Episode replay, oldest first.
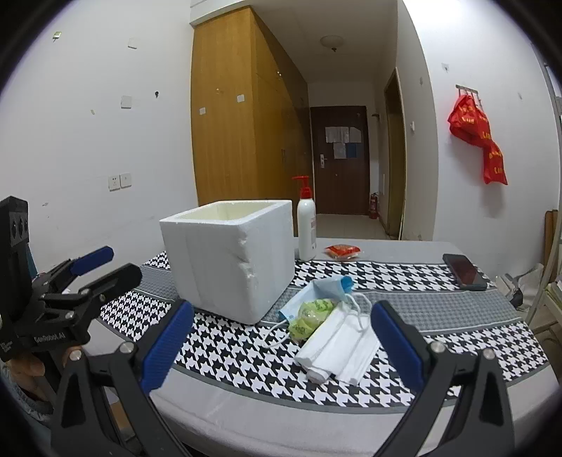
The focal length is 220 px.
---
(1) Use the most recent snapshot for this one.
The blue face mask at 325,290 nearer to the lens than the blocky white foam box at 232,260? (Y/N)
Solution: N
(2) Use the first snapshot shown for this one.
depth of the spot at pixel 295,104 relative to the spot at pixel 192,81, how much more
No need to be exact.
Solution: Around 109 centimeters
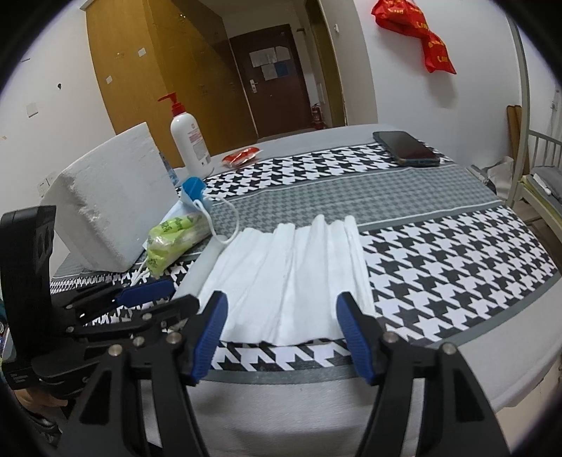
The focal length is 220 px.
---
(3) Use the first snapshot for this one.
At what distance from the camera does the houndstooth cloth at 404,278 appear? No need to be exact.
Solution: Around 39 centimeters
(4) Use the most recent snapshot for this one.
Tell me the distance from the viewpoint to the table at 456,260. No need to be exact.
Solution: Around 14 centimeters
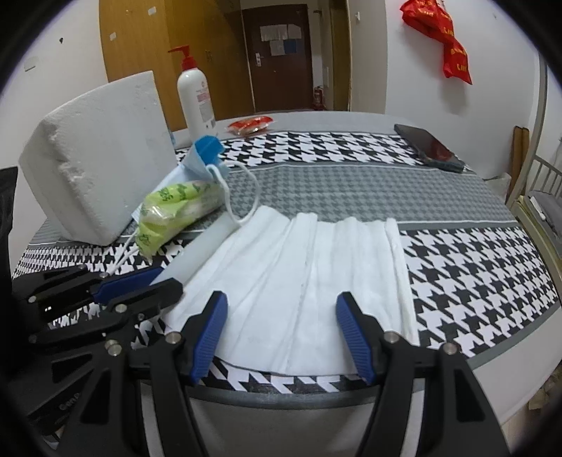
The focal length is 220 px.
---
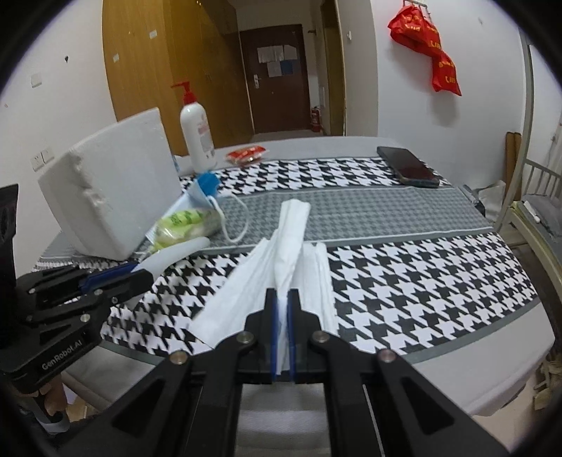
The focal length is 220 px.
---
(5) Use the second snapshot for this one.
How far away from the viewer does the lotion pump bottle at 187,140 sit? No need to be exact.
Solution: Around 35 centimeters
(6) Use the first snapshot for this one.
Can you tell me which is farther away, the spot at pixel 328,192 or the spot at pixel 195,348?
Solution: The spot at pixel 328,192
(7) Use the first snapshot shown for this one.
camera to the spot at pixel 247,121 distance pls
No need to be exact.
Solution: Around 140 centimeters
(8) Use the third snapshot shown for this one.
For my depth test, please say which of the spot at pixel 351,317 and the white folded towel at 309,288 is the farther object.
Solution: The white folded towel at 309,288
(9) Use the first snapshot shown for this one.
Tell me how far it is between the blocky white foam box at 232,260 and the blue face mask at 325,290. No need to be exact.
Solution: Around 16 centimeters
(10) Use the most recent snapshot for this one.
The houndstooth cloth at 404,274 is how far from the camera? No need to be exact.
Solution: Around 17 centimeters
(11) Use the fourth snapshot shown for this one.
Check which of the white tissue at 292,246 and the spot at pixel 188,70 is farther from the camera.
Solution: The spot at pixel 188,70
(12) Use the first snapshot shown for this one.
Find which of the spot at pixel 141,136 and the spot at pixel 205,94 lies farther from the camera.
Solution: The spot at pixel 205,94
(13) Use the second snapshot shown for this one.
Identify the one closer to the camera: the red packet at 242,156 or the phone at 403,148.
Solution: The phone
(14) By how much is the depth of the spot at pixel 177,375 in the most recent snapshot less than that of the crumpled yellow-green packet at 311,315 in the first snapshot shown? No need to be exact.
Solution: 22 centimeters
